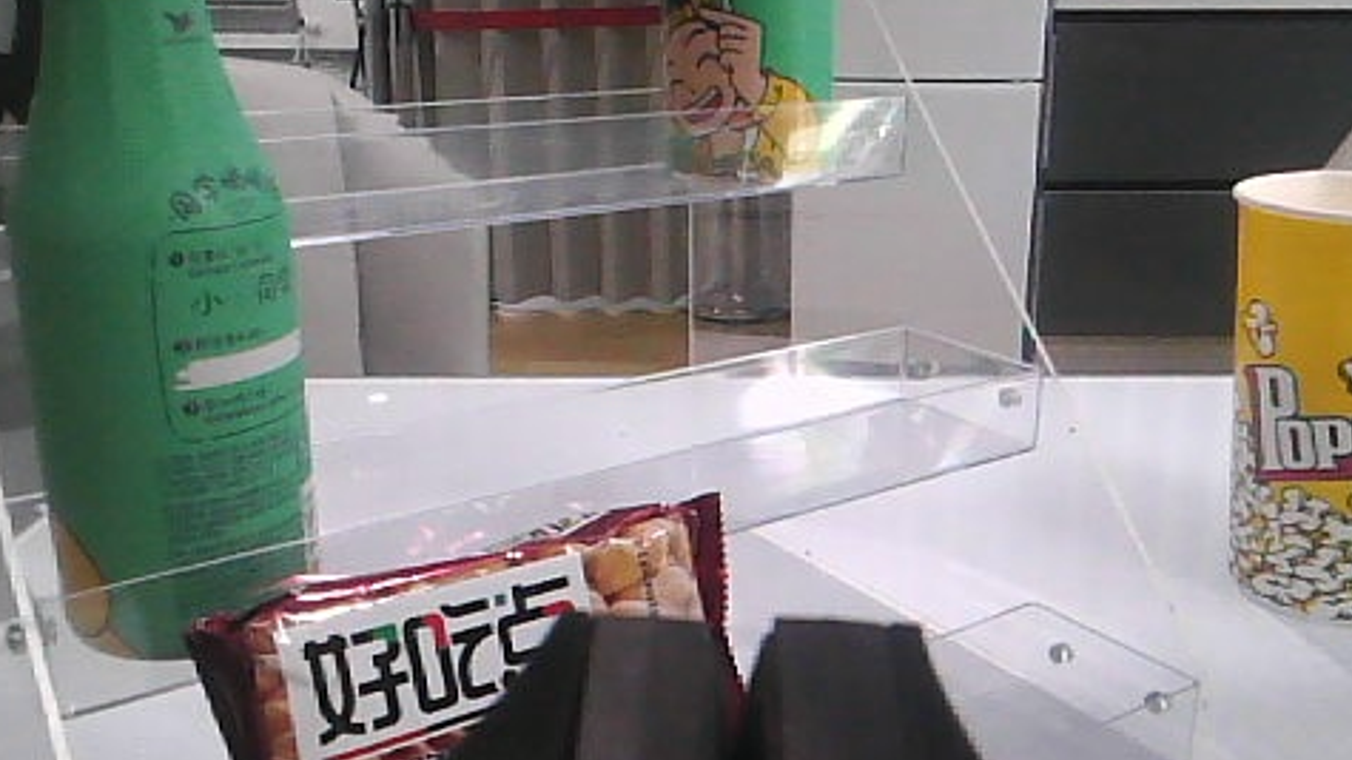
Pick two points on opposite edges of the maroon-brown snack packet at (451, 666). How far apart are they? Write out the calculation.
Real size ≈ 14.1 cm
Edge pixels: (230, 759), (724, 553)
Size in the image = √((724 - 230)² + (759 - 553)²) = 535 px
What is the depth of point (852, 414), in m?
0.47
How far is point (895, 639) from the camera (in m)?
0.11
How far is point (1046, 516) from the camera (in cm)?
72.3
